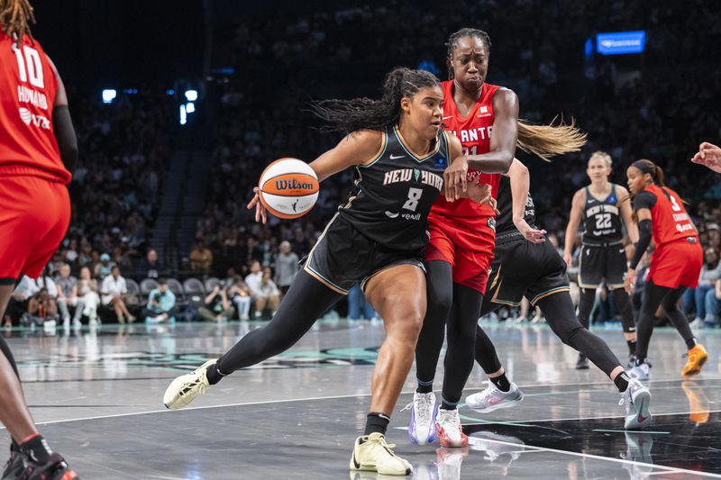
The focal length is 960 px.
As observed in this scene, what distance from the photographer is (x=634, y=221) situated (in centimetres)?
921

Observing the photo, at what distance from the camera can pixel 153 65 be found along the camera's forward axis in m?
26.1

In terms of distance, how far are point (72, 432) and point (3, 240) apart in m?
2.16

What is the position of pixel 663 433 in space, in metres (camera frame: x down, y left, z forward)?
(1.09, -1.70, 5.38)

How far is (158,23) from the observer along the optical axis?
85.5 feet

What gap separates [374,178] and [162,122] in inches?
896

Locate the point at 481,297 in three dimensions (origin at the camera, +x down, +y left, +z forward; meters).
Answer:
(0.32, -0.67, 5.31)

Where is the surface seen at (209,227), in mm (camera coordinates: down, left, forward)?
(-303, 3625, 23078)

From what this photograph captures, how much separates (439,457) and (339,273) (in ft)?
3.40

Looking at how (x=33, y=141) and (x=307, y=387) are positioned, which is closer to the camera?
(x=33, y=141)

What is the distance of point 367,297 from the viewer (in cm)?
486

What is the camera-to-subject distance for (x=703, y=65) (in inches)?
950

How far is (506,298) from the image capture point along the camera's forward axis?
6430 mm

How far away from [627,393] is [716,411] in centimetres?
105

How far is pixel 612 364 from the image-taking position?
5.84 meters

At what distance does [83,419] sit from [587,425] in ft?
10.0

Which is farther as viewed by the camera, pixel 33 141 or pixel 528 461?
pixel 528 461

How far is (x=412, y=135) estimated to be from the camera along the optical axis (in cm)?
481

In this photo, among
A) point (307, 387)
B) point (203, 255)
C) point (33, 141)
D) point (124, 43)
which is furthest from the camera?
point (124, 43)

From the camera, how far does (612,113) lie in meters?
23.9

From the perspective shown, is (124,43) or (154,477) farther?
(124,43)

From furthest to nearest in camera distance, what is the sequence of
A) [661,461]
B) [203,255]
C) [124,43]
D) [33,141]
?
[124,43]
[203,255]
[661,461]
[33,141]

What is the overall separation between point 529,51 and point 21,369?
64.5 feet
